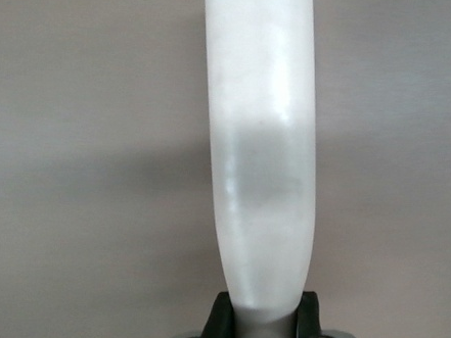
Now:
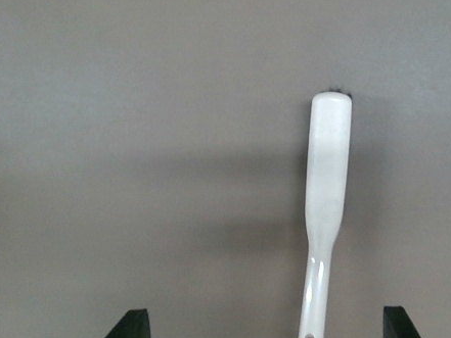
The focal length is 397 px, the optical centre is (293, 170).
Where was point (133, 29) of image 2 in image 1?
out of view
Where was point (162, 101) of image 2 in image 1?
[42, 222]
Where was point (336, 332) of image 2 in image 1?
out of view
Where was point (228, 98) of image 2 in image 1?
[154, 209]
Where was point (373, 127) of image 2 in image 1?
[398, 236]
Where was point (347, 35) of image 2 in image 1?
[341, 94]
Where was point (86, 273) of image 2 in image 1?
out of view
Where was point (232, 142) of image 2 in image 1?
[169, 278]
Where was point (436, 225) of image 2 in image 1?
out of view
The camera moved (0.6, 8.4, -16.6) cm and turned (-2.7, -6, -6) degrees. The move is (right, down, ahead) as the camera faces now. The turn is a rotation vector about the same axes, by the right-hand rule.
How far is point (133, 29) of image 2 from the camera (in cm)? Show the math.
Match in image 1: out of view, so can't triangulate
Depth ≈ 44.3 cm
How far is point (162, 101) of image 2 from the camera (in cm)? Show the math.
Match in image 1: (42, 222)
Lens distortion: small
With the camera's turn undone = (42, 222) rotated by (2.7, 6, 6) degrees = (95, 178)
Shift in y = 178 - 101 = 77 px
Pixels from centre = 178 - 170 = 8 px
Depth = (focal length · move down - pixels from centre · move ahead) / shift = (397 · 8.4 - 8 · (-16.6)) / 77 = (3334.8 - (-132.8)) / 77 = 3467.6 / 77 = 45.0 cm
